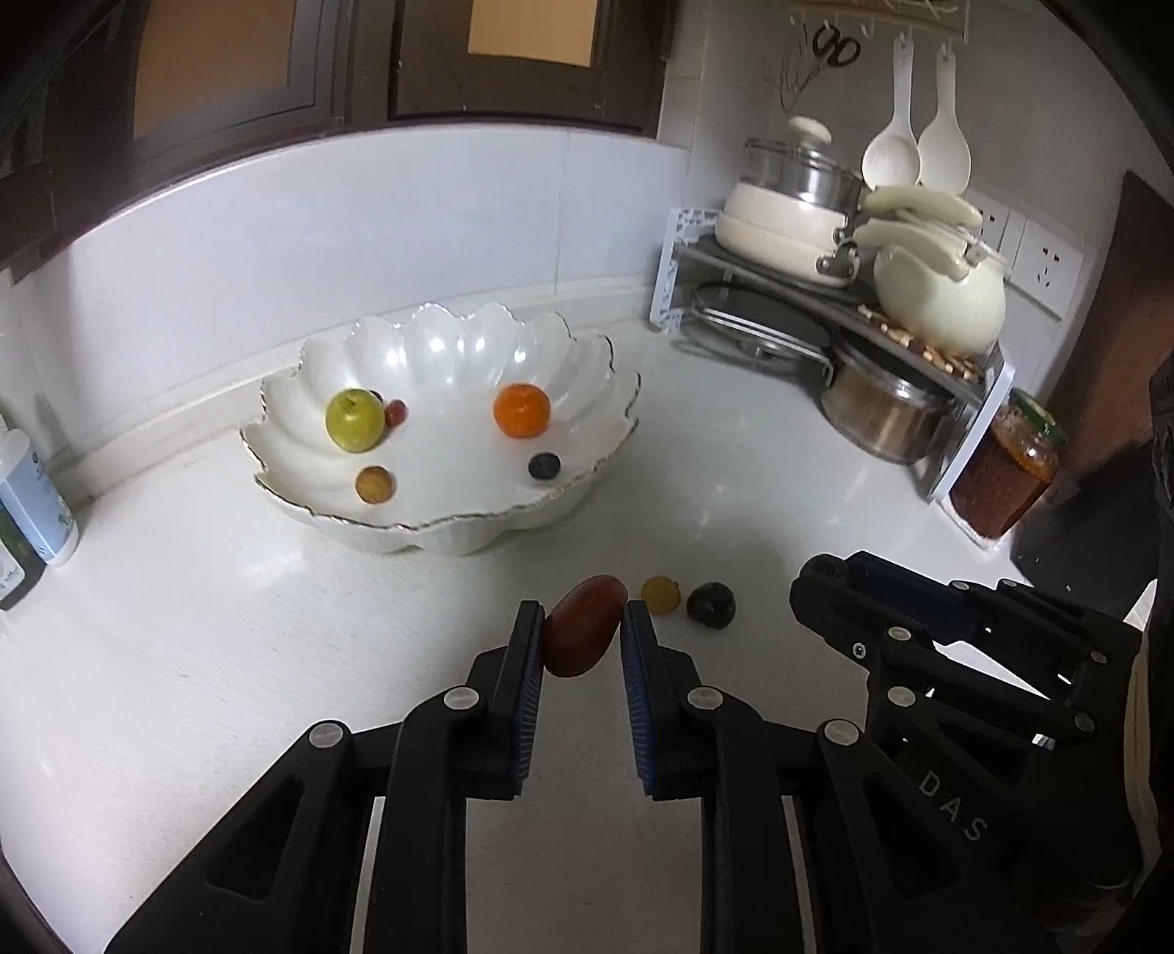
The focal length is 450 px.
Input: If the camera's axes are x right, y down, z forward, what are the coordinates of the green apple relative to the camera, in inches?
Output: [-6.5, -2.3, 11.8]
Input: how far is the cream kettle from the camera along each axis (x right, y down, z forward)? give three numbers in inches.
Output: [13.0, -7.4, 11.2]
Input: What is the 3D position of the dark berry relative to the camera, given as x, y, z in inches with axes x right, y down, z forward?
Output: [-1.0, -0.9, 12.3]
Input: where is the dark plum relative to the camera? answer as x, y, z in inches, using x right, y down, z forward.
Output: [2.9, 2.4, 9.6]
